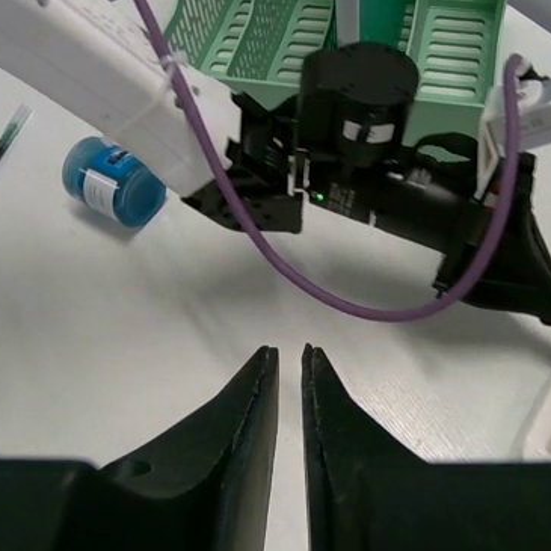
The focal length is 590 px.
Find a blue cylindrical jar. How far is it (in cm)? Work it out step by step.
Location: (106, 177)
Opposite edges: (68, 154), (158, 211)
Size in pixels = √((158 − 68)² + (211 − 154)²) = 107 px
Physical size ≈ 9.4 cm
Distance = focal length × physical size ÷ size in pixels = 590 × 9.4 ÷ 107 = 51.8 cm
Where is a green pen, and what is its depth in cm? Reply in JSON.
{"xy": [8, 136], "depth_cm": 64.2}
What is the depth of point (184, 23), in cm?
61.9
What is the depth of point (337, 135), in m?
0.359
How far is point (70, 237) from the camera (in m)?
0.567
